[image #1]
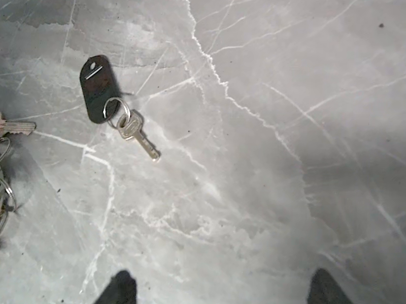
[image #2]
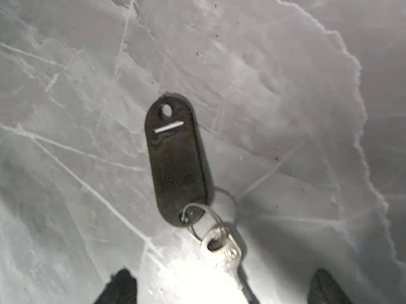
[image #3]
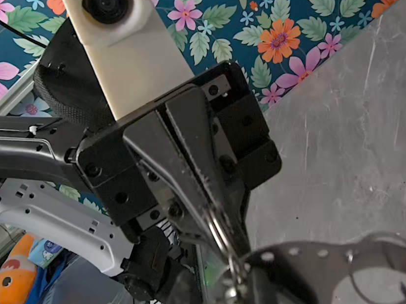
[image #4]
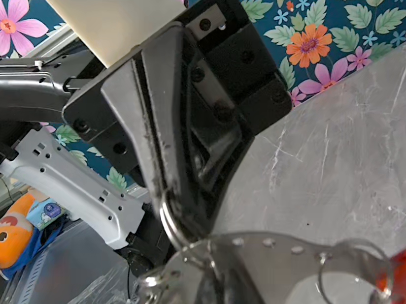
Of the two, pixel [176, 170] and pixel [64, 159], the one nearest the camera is pixel [176, 170].
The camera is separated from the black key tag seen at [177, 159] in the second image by 0.135 m.
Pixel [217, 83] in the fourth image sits 0.155 m from the camera.
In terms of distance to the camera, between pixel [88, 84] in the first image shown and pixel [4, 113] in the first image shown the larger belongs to pixel [4, 113] in the first image shown.
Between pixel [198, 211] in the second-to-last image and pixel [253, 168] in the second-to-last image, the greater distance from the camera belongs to pixel [253, 168] in the second-to-last image.
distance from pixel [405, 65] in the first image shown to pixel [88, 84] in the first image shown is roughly 0.178 m
